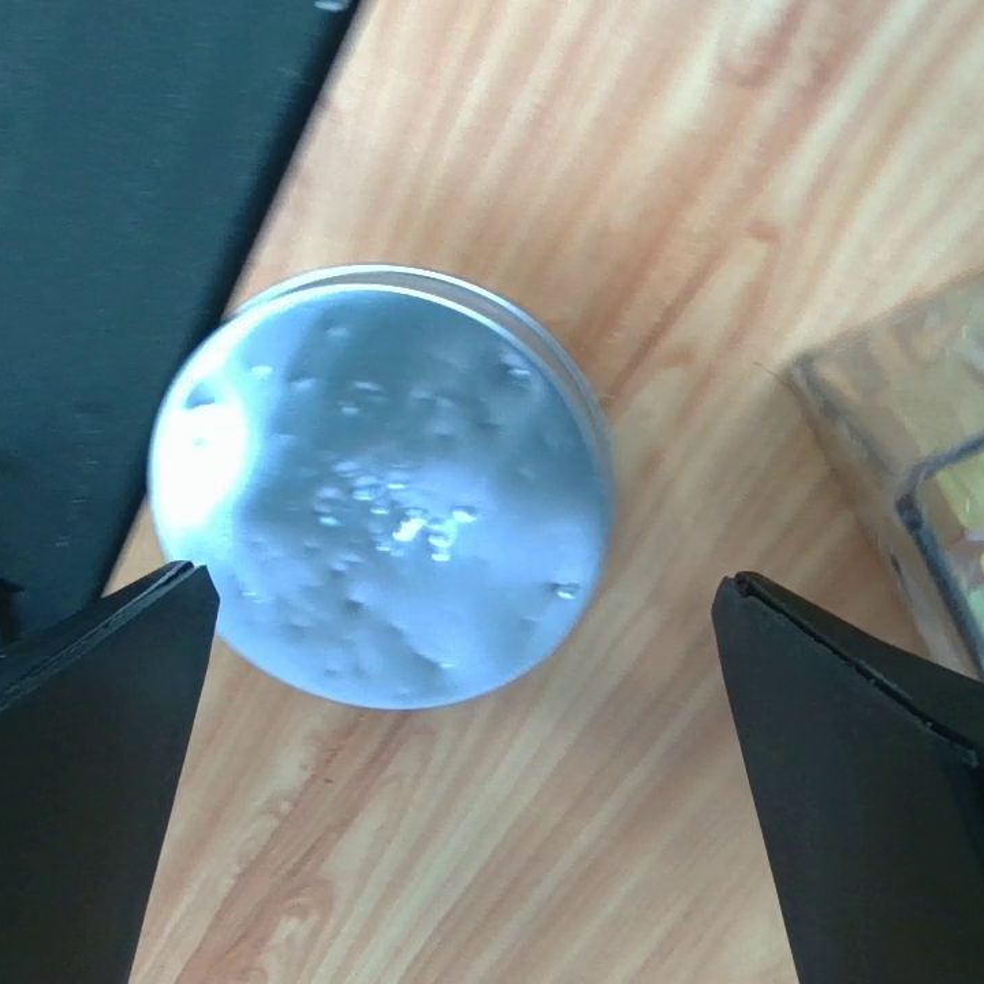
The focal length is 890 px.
Question: Point to the round silver lid.
Answer: <383, 481>

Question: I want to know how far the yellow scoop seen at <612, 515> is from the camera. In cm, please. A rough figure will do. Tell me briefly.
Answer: The camera can't see the yellow scoop from here.

